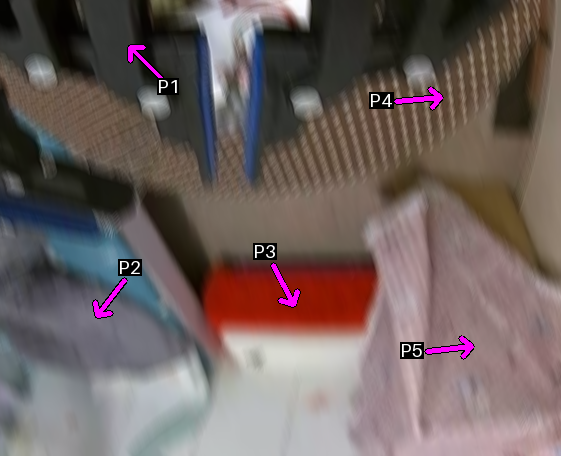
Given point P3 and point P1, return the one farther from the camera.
Point P3

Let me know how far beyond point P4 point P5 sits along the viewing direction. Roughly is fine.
47 centimeters

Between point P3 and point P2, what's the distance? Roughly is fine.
73 centimeters

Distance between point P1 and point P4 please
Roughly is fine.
29 centimeters

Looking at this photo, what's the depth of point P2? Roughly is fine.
112 centimeters

